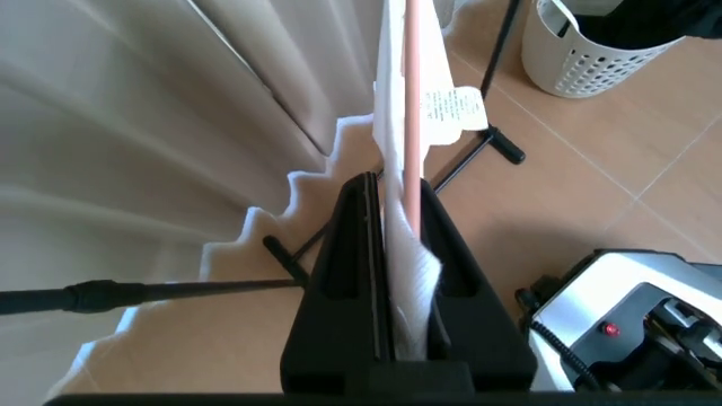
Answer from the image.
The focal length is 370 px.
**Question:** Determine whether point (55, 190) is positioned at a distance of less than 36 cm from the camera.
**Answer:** no

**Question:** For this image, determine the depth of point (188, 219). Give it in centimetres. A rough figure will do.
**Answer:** roughly 97 cm

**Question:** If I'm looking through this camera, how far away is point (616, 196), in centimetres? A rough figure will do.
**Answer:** roughly 109 cm

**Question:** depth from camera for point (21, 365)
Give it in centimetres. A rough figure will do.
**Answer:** roughly 104 cm

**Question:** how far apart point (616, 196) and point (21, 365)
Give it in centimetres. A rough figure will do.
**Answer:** roughly 178 cm

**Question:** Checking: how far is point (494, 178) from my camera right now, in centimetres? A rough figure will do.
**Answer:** roughly 117 cm

